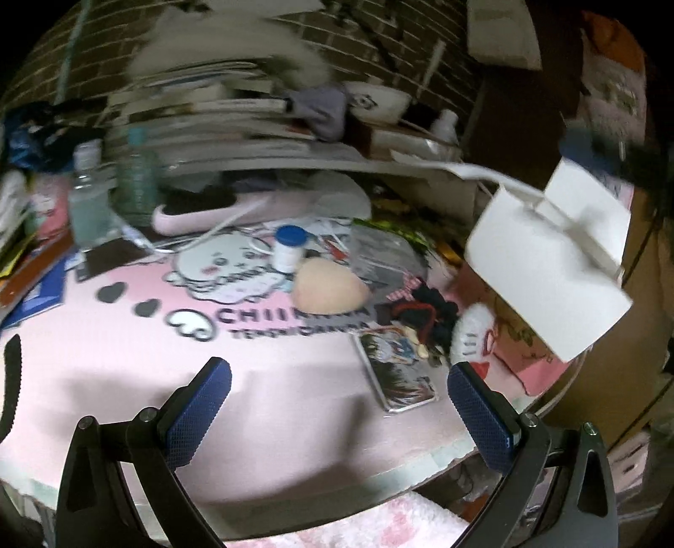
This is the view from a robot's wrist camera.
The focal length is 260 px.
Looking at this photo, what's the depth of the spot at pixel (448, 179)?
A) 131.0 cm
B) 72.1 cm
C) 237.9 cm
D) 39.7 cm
D
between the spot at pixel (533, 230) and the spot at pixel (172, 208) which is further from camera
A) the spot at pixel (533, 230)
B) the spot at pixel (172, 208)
B
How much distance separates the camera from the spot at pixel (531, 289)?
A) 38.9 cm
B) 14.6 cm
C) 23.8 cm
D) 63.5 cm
B
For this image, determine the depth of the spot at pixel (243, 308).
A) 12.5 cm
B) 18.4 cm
B
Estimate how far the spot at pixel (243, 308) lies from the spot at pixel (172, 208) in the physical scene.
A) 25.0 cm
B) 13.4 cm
B
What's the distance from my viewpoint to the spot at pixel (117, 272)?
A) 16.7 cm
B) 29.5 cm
A
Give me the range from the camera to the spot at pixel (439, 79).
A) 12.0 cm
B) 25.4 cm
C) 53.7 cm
C
